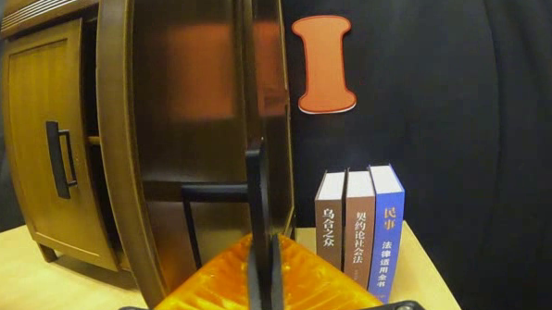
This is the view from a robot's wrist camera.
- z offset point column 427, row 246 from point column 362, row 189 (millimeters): 425
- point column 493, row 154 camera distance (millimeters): 742
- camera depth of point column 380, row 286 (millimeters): 434
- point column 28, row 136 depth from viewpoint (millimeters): 431
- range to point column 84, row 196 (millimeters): 435
